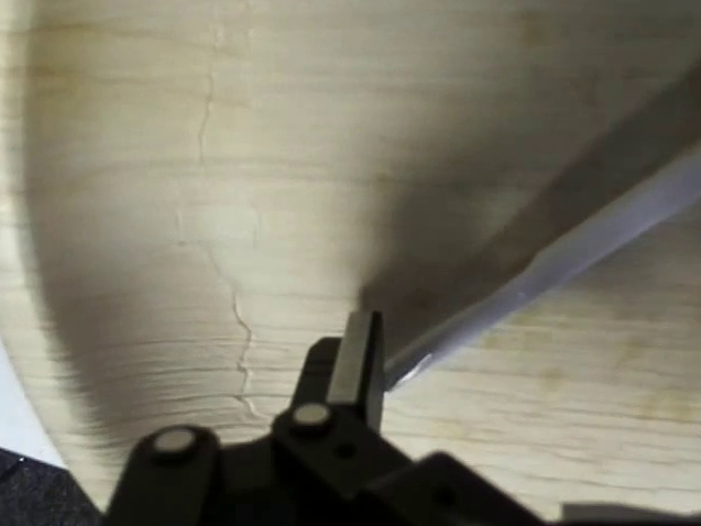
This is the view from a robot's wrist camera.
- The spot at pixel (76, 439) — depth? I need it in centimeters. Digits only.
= 18.8
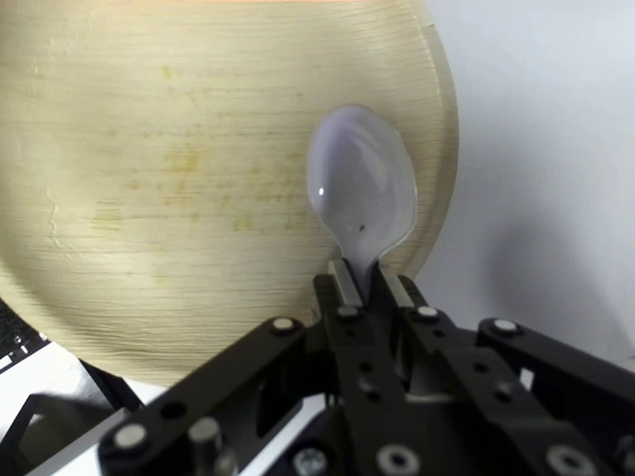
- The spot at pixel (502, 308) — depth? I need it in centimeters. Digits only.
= 31.6
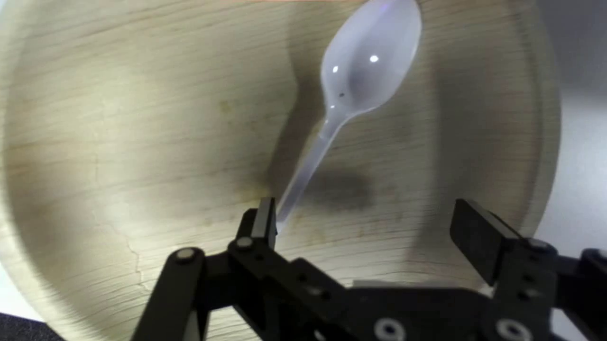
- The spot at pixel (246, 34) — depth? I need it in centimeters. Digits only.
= 15.7
